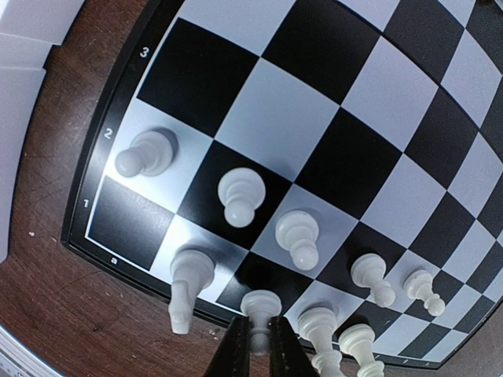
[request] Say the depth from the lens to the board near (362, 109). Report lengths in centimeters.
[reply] That's 9 centimeters.
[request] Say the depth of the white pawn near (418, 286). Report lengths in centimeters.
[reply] That's 10 centimeters.
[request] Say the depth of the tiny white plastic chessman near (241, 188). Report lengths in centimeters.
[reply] That's 9 centimeters.
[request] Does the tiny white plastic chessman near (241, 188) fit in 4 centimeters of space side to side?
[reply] Yes.
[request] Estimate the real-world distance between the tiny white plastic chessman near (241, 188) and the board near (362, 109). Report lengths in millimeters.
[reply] Around 50 millimeters, point to point.
